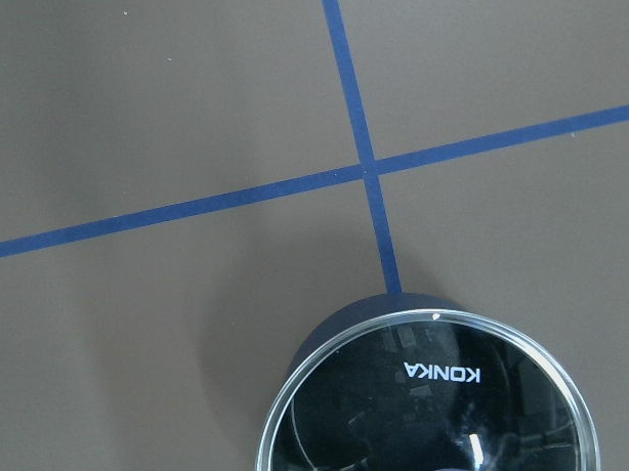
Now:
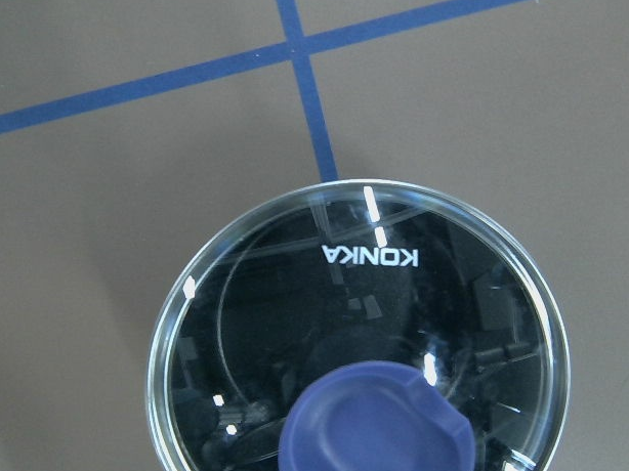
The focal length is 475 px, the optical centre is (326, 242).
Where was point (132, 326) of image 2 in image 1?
[217, 395]
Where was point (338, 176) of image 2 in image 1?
[399, 276]
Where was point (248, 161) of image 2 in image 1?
[323, 260]
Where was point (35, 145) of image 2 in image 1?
[148, 242]
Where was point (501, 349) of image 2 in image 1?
[540, 436]
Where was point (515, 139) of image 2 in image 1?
[552, 249]
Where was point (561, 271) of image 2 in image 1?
[590, 363]
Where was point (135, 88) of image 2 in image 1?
[234, 198]
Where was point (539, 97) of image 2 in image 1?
[573, 215]
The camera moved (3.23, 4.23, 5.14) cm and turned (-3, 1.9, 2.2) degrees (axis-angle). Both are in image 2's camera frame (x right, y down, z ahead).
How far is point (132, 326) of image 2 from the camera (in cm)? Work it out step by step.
In image 1: (217, 395)
Lens distortion: small
With the camera's turn undone = (217, 395) rotated by (3, -1.9, -2.2) degrees = (208, 373)
Parallax in x = 208 - 132 = 76 px
Pixels from centre = 208 - 326 = -118 px
Depth = (focal length * move right - pixels from centre * move ahead) / parallax = (475 * 3.23 - (-118) * 5.14) / 76 = (1534.25 - (-606.52)) / 76 = 2140.77 / 76 = 28.2 cm
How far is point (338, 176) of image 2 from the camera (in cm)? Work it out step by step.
In image 1: (399, 276)
Lens distortion: small
With the camera's turn undone = (399, 276) rotated by (3, -1.9, -2.2) degrees = (384, 248)
Parallax in y = 248 - 176 = 72 px
Pixels from centre = 248 - 242 = 6 px
Depth = (focal length * move down - pixels from centre * move ahead) / parallax = (475 * 4.23 - 6 * 5.14) / 72 = (2009.25 - 30.84) / 72 = 1978.41 / 72 = 27.5 cm
